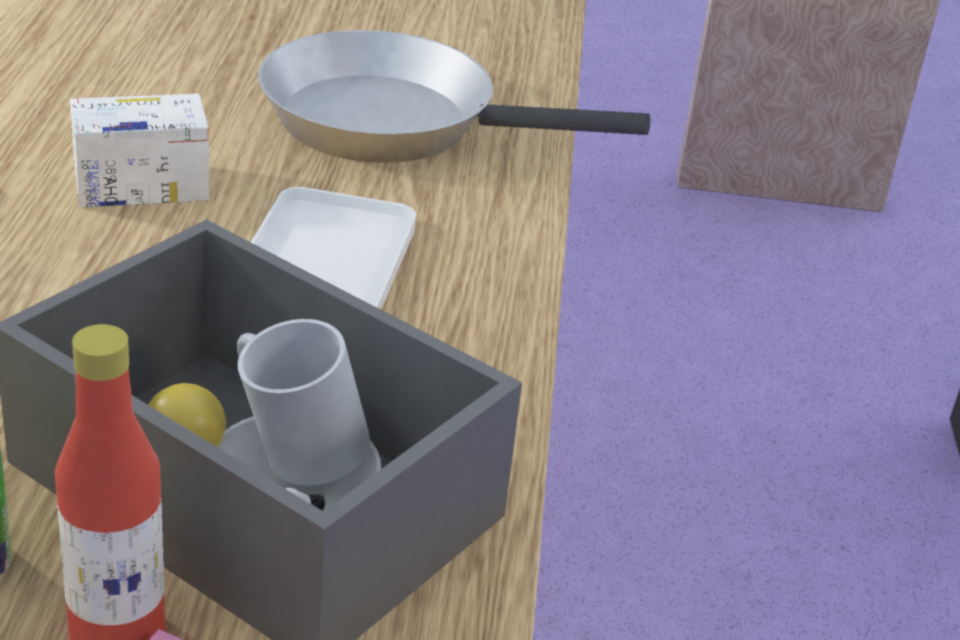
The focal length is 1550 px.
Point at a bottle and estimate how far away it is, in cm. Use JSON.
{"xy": [109, 501], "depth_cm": 88.6}
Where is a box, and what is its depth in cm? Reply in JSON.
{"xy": [140, 150], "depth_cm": 139.5}
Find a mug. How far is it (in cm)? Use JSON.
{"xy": [309, 415], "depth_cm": 104.1}
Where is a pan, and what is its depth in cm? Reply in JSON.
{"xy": [400, 97], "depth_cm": 164.7}
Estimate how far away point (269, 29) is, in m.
1.77
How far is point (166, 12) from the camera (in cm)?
178.3
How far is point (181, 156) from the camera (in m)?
1.41
